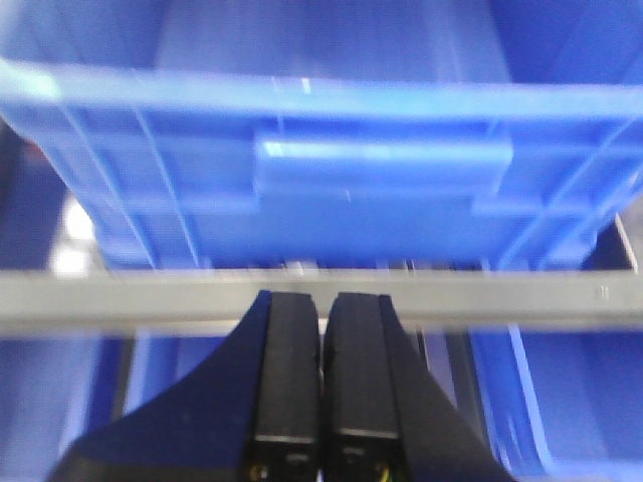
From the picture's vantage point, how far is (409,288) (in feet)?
1.011

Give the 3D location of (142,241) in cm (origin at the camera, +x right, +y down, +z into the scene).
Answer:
(-9.8, 1.3, 29.2)

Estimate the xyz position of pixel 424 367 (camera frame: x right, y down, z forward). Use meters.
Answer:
(0.021, 0.027, 0.091)

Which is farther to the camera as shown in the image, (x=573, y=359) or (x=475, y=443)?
(x=573, y=359)

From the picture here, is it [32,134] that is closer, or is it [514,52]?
[32,134]

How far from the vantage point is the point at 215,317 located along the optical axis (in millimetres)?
353

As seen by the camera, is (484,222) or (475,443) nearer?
(475,443)

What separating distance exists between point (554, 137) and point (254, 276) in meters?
0.193

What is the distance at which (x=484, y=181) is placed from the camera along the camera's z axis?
22.5cm

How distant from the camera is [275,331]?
10.0cm

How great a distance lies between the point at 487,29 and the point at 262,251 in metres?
0.318

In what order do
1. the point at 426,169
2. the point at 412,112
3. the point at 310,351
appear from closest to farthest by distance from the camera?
the point at 310,351 → the point at 412,112 → the point at 426,169

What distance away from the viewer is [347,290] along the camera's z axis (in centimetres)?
32.8

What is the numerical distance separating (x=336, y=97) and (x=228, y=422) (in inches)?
5.96

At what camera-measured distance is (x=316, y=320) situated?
10.5 centimetres

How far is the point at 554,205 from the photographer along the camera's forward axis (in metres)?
0.264

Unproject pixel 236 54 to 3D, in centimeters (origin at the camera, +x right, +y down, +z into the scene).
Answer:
(-6.5, -14.6, 44.0)

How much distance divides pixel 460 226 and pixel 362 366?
217mm

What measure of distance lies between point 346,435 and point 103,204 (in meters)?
0.240

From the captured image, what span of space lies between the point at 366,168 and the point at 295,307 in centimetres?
12.0

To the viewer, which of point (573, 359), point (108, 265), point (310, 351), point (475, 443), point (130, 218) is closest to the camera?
point (475, 443)

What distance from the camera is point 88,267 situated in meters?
0.349

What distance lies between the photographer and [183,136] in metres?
0.219
